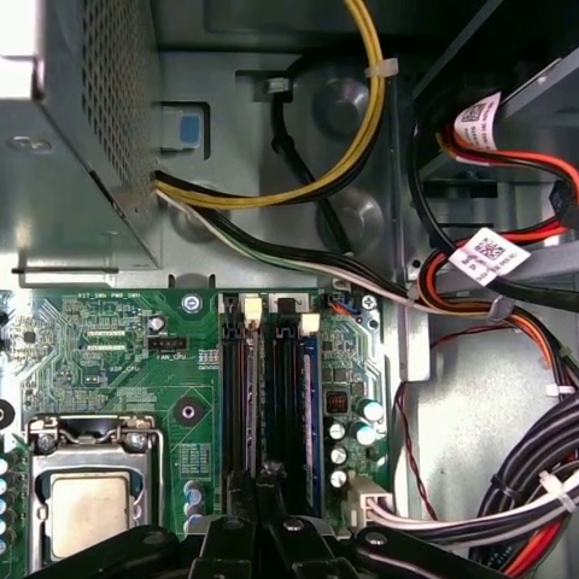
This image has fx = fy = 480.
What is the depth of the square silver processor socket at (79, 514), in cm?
18.6
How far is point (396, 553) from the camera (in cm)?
9.1
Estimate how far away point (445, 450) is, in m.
0.210
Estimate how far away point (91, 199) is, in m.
0.096
